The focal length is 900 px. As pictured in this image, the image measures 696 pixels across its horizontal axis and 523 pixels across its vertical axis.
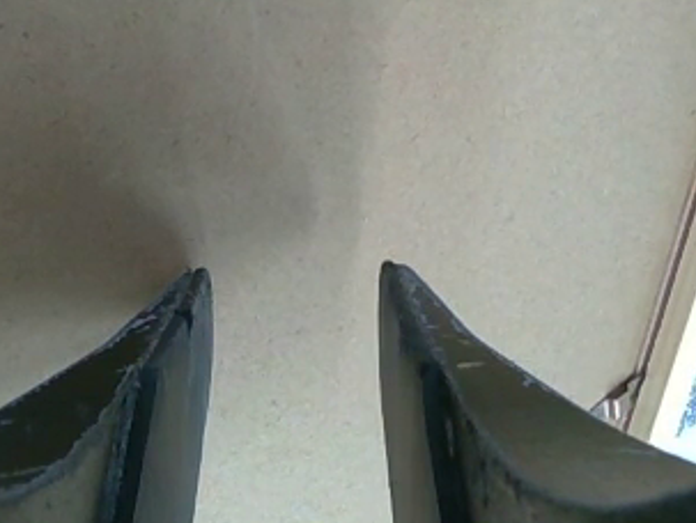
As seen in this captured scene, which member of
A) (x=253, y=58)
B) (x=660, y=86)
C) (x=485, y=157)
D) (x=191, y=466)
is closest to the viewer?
(x=191, y=466)

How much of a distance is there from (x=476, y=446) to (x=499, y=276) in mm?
141

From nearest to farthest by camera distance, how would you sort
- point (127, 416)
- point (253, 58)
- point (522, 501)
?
point (522, 501) → point (127, 416) → point (253, 58)

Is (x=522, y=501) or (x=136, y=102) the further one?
(x=136, y=102)

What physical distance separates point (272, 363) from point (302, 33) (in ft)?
0.223

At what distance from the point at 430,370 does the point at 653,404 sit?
0.221 m

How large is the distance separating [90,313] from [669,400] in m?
0.218

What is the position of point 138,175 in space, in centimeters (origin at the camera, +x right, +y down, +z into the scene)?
(-3.4, -1.4, 14.6)

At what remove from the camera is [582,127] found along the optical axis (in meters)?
0.214

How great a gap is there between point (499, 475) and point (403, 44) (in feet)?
0.372

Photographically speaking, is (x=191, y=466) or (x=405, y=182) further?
(x=405, y=182)

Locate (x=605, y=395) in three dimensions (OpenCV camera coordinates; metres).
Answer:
(0.077, 0.040, 0.278)

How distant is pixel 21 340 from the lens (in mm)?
146

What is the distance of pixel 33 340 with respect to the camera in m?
0.147

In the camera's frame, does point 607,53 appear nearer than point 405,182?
No

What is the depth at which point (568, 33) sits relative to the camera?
19.6 cm

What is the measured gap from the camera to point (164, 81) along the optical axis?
14.1 centimetres

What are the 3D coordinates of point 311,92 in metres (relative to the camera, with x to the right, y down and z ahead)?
(-0.007, -0.030, 0.160)

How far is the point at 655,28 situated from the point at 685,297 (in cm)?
10.0

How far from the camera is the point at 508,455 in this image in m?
0.076

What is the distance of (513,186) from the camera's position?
0.207m

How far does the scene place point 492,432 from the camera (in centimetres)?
8.4

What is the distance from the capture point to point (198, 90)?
0.145 metres
